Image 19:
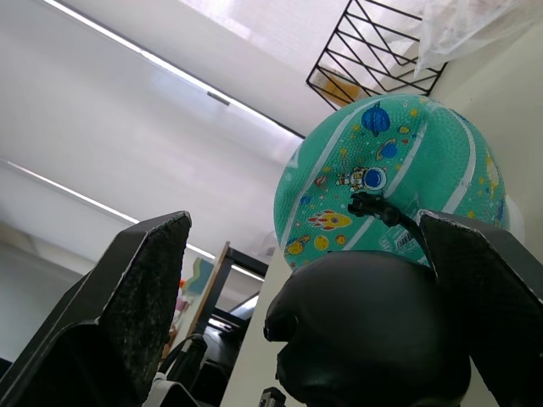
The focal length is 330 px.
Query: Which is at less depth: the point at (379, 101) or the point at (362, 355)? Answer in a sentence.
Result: The point at (362, 355) sits closer.
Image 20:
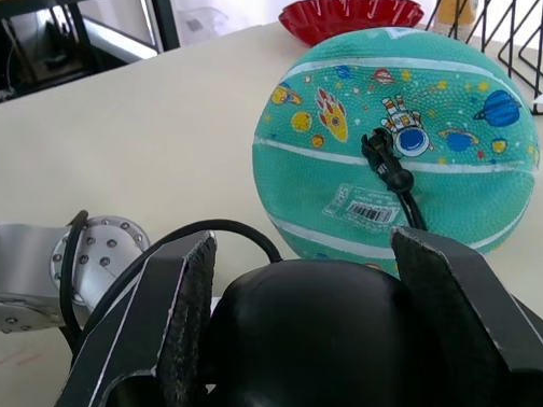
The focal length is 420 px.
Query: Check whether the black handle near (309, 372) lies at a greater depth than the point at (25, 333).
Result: no
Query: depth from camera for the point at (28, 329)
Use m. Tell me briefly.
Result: About 0.241 m.
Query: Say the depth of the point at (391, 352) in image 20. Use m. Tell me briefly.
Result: Around 0.070 m.
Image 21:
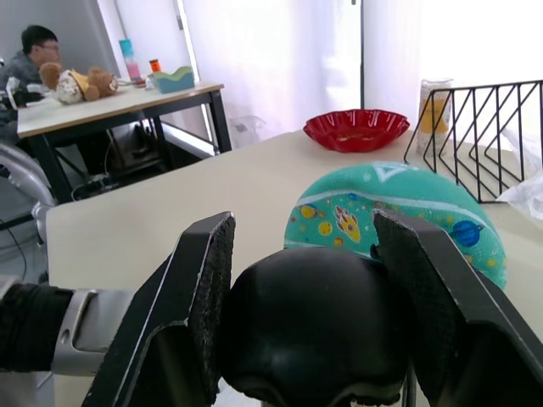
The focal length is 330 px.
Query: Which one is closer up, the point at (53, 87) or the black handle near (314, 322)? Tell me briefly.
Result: The black handle near (314, 322).
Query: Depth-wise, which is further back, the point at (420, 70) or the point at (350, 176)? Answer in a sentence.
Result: The farther one is the point at (420, 70).
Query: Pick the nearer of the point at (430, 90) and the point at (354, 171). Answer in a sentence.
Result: That would be the point at (354, 171).
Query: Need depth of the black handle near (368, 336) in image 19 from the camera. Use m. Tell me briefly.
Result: Close to 0.068 m.
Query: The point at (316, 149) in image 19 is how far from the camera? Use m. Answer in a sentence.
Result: The depth is 0.276 m.
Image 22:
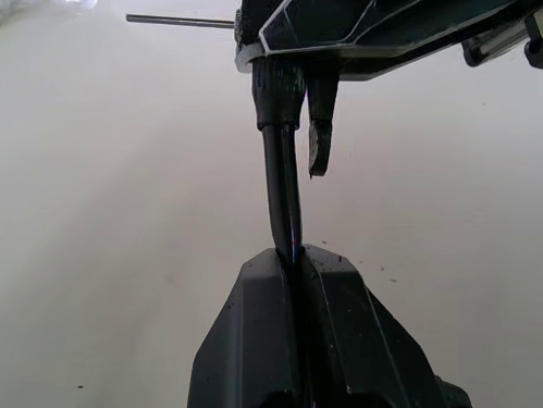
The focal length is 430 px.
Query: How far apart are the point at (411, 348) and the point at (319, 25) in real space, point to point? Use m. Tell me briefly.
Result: Just about 0.061 m.
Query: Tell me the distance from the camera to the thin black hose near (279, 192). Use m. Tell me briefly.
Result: Close to 0.096 m.
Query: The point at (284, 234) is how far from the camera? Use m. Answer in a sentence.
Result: It's roughly 0.095 m from the lens.
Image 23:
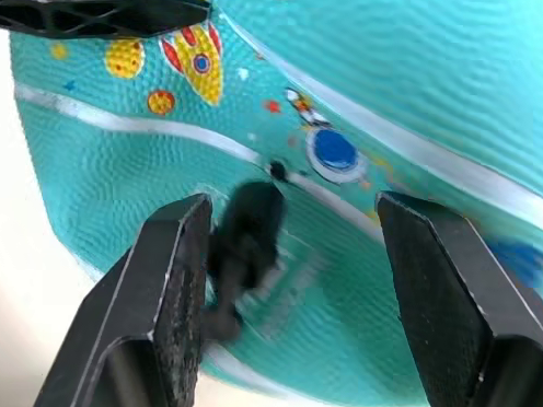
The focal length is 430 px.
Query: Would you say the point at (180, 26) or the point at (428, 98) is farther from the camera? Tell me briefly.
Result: The point at (180, 26).
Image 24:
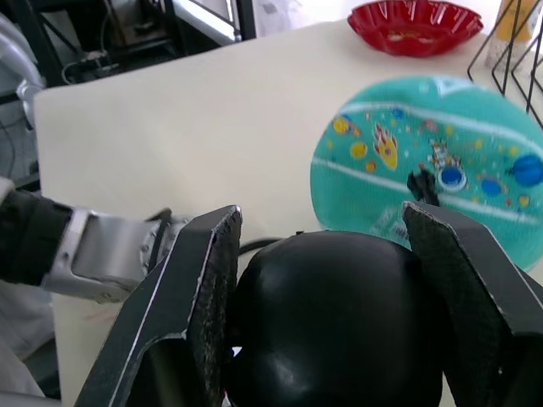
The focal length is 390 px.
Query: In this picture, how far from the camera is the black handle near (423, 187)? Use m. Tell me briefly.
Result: 0.268 m from the camera.
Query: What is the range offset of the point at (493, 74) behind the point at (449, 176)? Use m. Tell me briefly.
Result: 0.310 m, approximately.
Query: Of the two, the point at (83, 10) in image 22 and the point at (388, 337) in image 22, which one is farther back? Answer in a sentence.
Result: It's the point at (83, 10) in image 22.
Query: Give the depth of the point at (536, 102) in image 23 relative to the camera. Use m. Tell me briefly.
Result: Somewhere near 0.078 m.
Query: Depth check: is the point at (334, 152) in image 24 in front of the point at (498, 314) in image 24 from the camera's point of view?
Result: no
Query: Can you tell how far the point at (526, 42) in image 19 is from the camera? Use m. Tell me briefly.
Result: Approximately 0.320 m.
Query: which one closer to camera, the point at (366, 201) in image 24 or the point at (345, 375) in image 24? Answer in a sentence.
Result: The point at (345, 375) in image 24 is closer.
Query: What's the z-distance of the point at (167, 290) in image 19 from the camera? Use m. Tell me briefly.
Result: Roughly 0.082 m from the viewpoint.
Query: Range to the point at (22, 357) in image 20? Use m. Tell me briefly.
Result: 0.277 m or so.
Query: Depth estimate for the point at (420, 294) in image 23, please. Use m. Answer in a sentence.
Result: Its depth is about 0.076 m.
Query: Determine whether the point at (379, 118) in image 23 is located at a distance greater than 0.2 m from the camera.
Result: no
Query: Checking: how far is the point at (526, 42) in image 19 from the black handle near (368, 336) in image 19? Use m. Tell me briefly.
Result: Just about 0.385 m.
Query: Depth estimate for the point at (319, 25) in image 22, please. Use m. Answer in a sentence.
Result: It's about 0.085 m away.
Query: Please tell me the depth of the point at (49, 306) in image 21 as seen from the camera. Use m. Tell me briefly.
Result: Approximately 0.242 m.
